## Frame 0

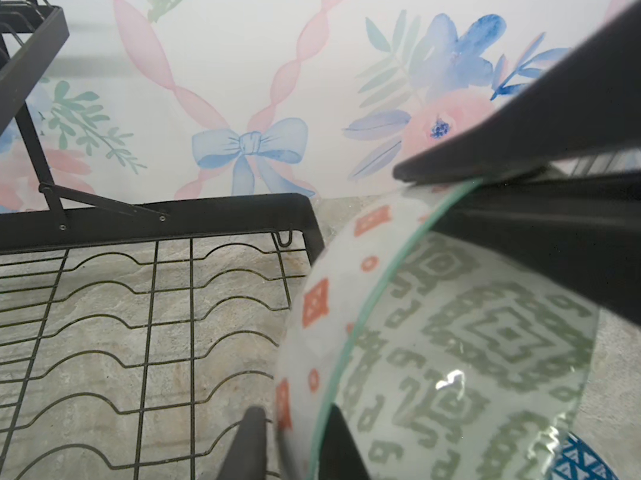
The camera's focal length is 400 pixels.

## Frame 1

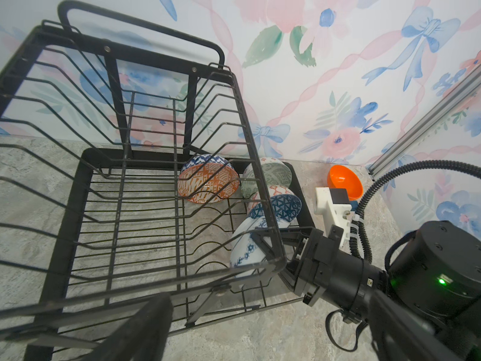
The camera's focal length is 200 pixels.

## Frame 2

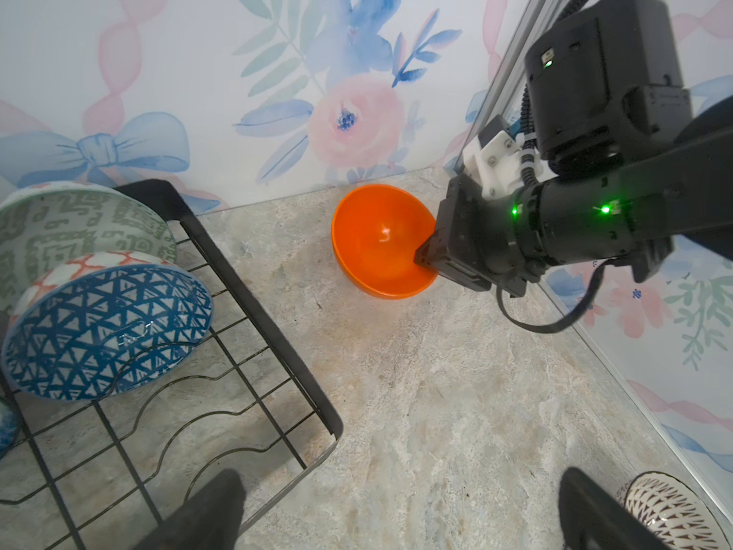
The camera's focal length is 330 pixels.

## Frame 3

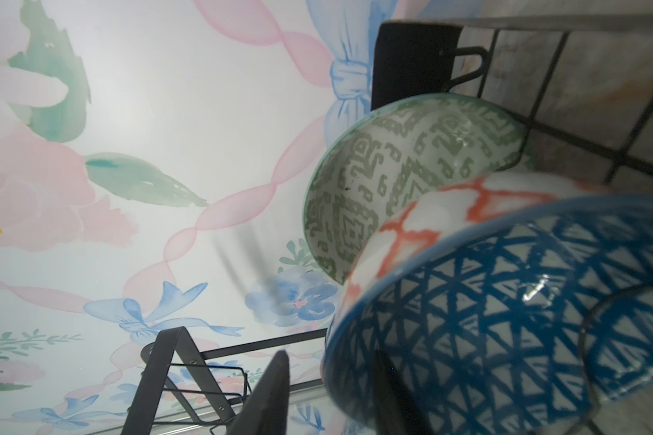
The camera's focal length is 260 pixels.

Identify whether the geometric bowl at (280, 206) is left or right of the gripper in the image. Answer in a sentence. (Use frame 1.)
For alignment with the geometric bowl at (280, 206), the direction of travel is right.

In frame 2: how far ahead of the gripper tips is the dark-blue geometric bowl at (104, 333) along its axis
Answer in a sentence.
Along the gripper's pointing direction, the dark-blue geometric bowl at (104, 333) lies ahead of the fingertips by 16.7 centimetres.

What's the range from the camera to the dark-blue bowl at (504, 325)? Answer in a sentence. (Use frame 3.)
The estimated depth of the dark-blue bowl at (504, 325) from the camera is 13.0 centimetres.

